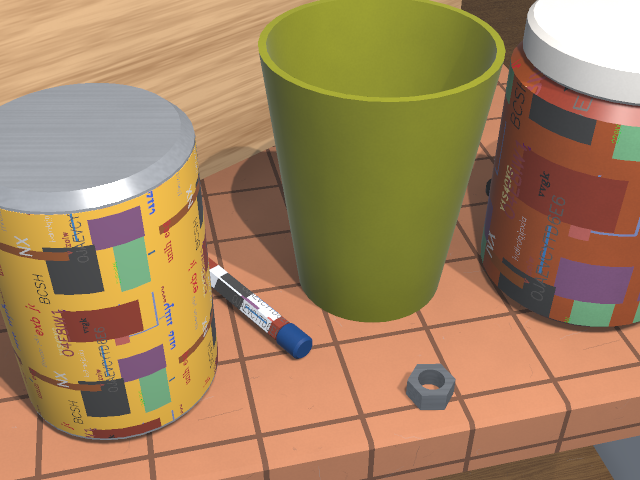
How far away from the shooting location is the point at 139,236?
0.246 m

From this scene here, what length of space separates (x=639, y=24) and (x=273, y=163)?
207 millimetres

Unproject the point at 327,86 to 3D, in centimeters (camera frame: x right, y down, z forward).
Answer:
(0.3, -6.6, 35.0)

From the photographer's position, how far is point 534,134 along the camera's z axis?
304mm

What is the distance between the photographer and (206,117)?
0.414 m

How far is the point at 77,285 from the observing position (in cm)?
24.8

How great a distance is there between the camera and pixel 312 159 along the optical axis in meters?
0.295

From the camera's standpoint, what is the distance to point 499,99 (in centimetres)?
50.1

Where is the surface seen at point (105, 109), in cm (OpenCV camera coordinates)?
(-7.0, -4.3, 26.8)

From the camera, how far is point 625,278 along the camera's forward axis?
0.321m

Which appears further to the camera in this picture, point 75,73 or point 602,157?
point 75,73

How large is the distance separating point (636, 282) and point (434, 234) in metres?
0.083

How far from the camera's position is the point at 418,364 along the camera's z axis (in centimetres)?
31.7

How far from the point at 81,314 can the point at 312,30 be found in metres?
0.152

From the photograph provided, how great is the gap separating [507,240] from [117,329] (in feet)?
0.542

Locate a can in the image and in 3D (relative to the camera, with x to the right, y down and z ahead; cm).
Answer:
(105, 258), at (-6.4, 0.6, 24.4)

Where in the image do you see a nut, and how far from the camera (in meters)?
(432, 378), 0.318 meters

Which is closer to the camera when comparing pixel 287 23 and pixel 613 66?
pixel 613 66

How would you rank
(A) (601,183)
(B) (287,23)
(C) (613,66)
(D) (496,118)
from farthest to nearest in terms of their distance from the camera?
1. (D) (496,118)
2. (B) (287,23)
3. (A) (601,183)
4. (C) (613,66)
